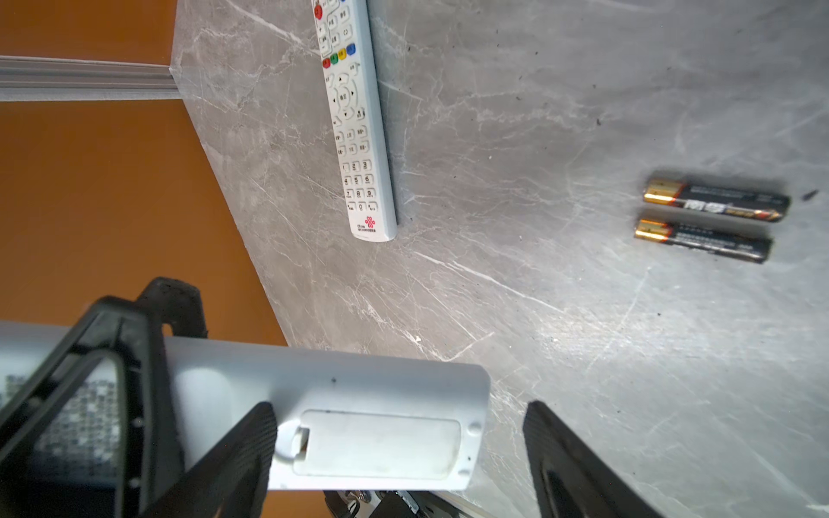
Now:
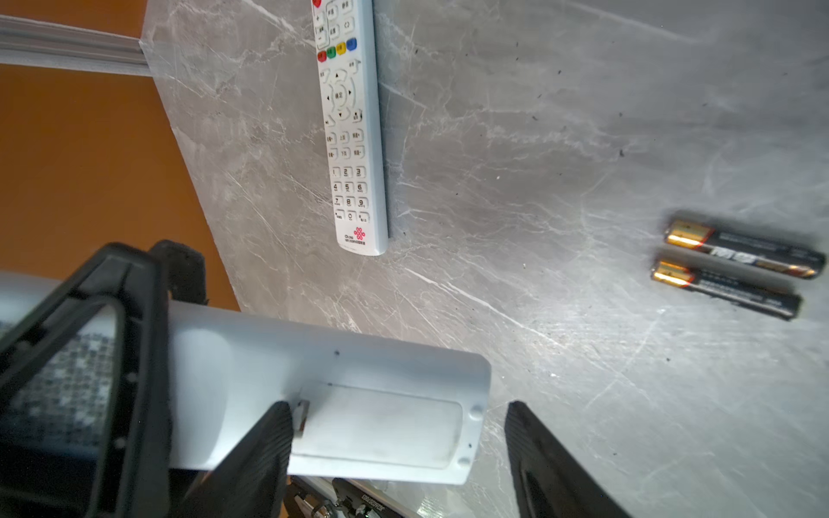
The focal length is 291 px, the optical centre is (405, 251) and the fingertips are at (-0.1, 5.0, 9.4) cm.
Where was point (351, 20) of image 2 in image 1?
[349, 27]
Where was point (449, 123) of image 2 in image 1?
[443, 112]
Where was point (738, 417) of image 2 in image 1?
[728, 363]
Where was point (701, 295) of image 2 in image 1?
[680, 247]
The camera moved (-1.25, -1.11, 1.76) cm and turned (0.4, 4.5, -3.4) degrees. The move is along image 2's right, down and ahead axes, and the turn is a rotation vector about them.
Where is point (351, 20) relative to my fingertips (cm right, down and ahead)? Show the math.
Same point in image 1: (349, 27)
Lens distortion: small, but non-square pixels can throw off triangulation
Depth ≈ 18.5 cm
Right of the camera ≈ -3.4 cm
Down from the camera ≈ -13.8 cm
Offset = (right, down, depth) - fingertips = (-3.4, -13.8, 18.5) - (-0.1, 5.0, 9.4) = (-3.3, -18.8, 9.1) cm
Would the fingertips close on that exact spot? no
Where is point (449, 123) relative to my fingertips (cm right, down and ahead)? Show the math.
Same point in image 1: (443, 112)
Lens distortion: small
Corrected for the turn = (443, 112) rotated by (-0.4, -4.5, 3.4) degrees = (428, 117)
Disparity in x = 428 - 449 = -21 px
Pixels from centre = 428 - 405 = 23 px
Depth = (focal length · move right - pixels from centre · move ahead) / disparity = (291 · (-1.25) - 23 · 1.76) / (-21) = (-363.75 - 40.48) / (-21) = -404.23 / (-21) = 19.2 cm
Right of the camera ≈ 2.9 cm
Down from the camera ≈ -7.9 cm
Offset = (right, down, depth) - fingertips = (2.9, -7.9, 19.2) - (-0.1, 5.0, 9.4) = (3.0, -12.9, 9.8) cm
Would the fingertips close on that exact spot? no
